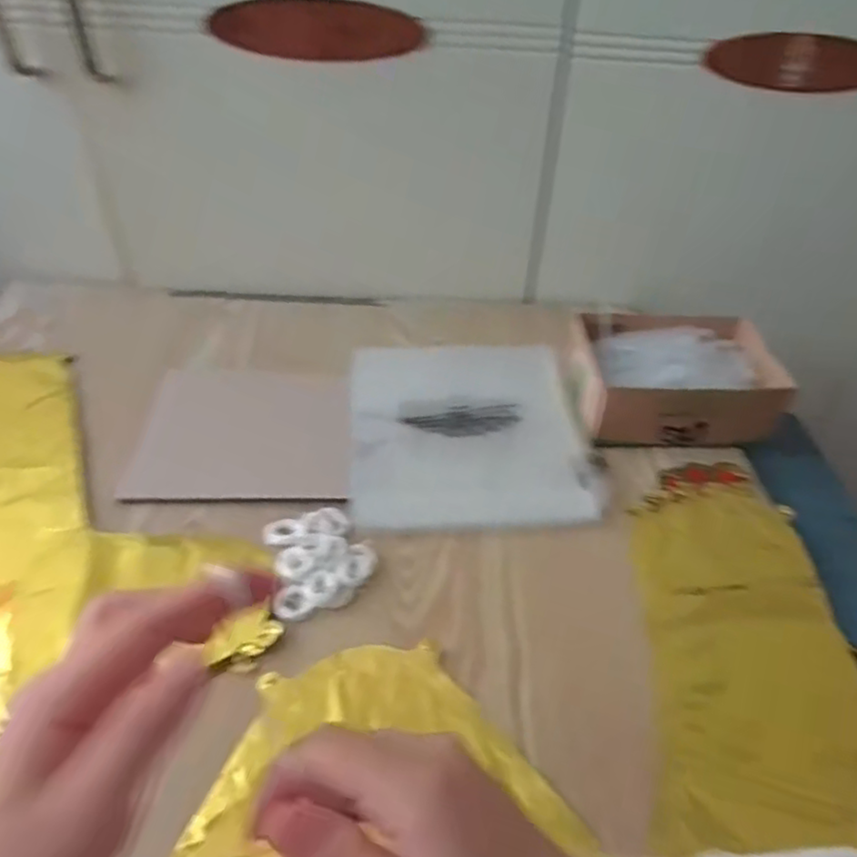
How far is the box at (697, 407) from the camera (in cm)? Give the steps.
Edge pixels: (572, 378), (793, 380)
True size ≈ 21.3 cm
Apparent size = √((793 - 572)² + (380 - 378)²) = 221 px
Focal length ≈ 670 px
Depth = focal length · true size / apparent size = 670 · 21.3 / 221 = 64.6 cm
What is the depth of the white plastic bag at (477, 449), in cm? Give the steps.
Edge pixels: (349, 475), (604, 475)
True size ≈ 23.2 cm
Apparent size = 604 - 349 = 255 px
Depth = focal length · true size / apparent size = 670 · 23.2 / 255 = 61.0 cm
